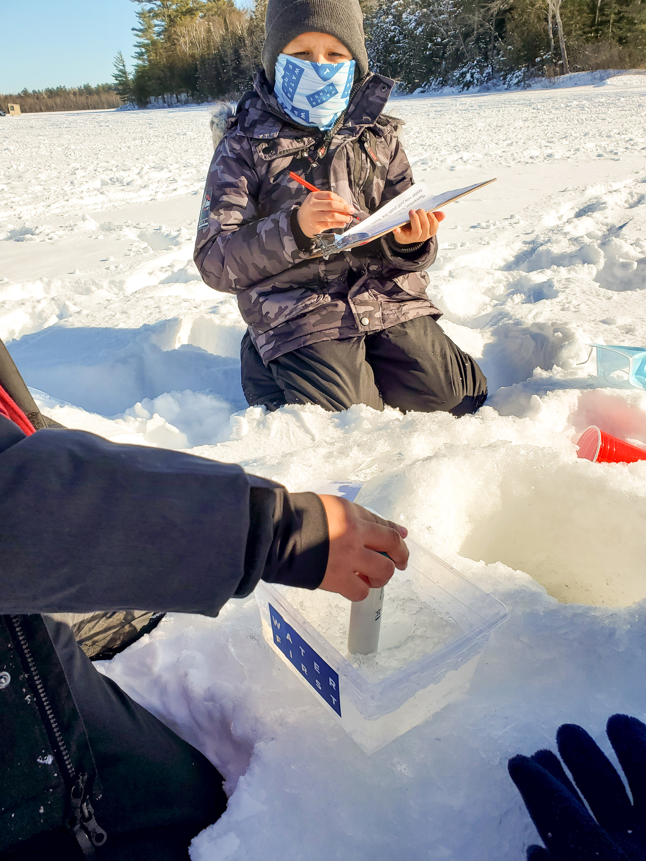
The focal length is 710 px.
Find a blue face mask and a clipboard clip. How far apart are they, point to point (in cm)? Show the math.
Blue face mask: pixel (313, 90), depth ~ 112.6 cm
Clipboard clip: pixel (338, 242), depth ~ 102.6 cm
Gap in the image plane ~ 27.1 cm
Depth gap = 112.6 - 102.6 = 10.0 cm
Straight-line distance = sqrt(gap in the image plane**2 + depth gap**2) = sqrt(27.1**2 + 10.0**2) = 28.9 cm
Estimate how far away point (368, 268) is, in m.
1.185
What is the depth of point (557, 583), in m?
0.807
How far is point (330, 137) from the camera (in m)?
1.162
